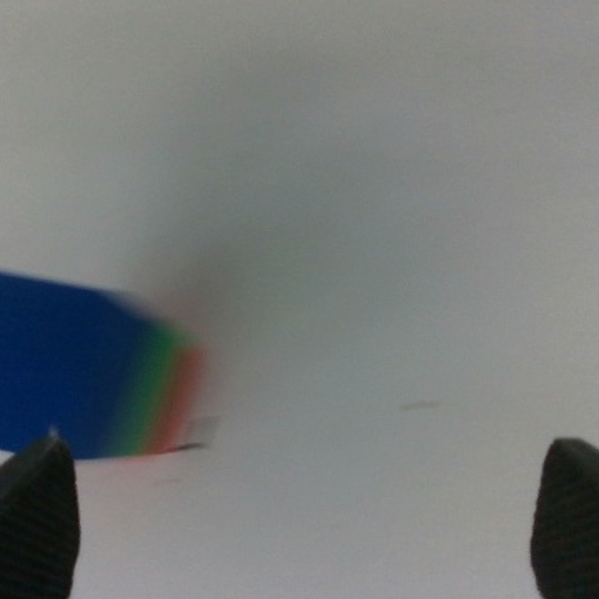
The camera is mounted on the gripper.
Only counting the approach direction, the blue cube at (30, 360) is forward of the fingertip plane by 12 centimeters.
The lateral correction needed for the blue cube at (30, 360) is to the left.
